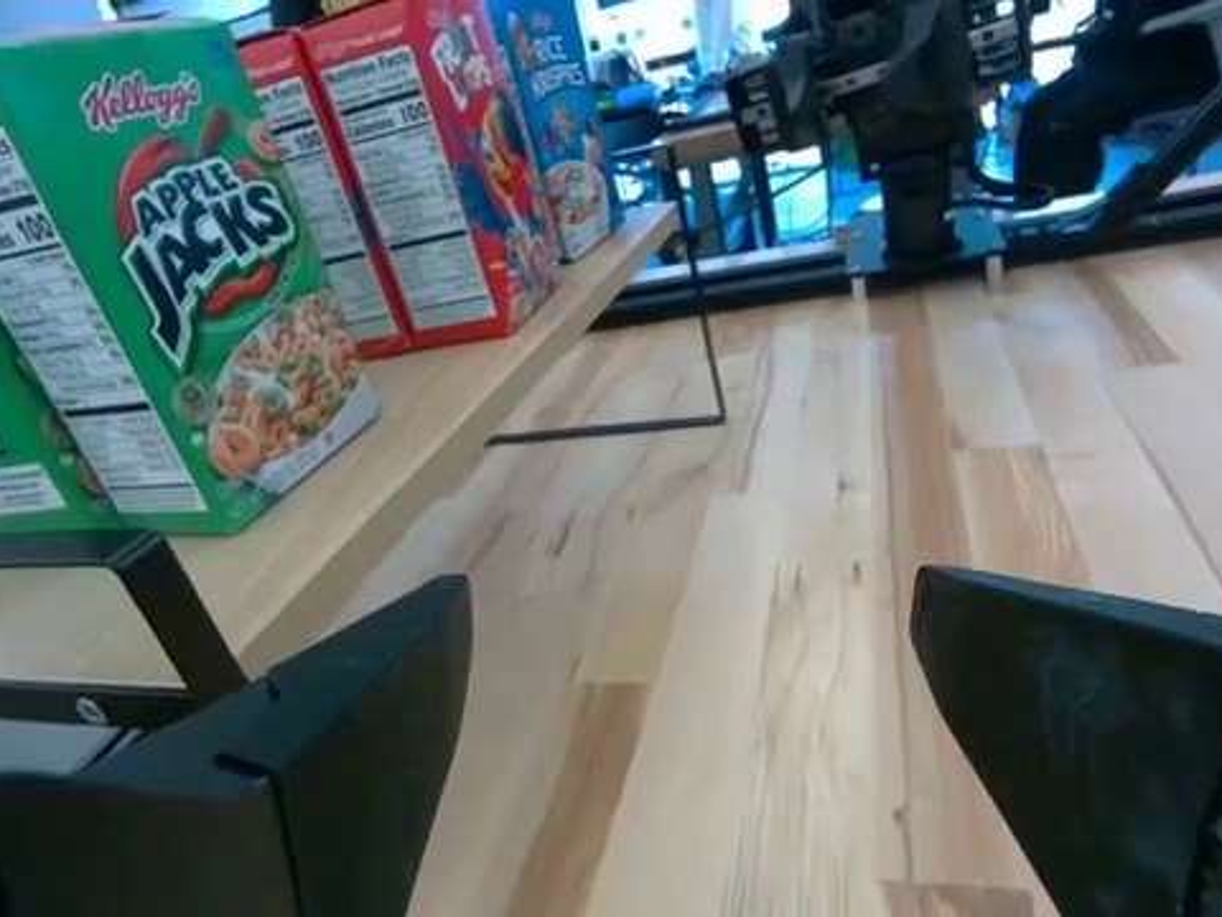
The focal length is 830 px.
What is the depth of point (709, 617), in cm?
38.2
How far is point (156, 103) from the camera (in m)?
0.202
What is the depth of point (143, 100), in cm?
19.9
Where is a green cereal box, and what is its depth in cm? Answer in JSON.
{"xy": [82, 138], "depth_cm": 18.5}
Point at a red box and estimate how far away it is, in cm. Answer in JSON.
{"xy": [411, 67], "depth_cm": 27.1}
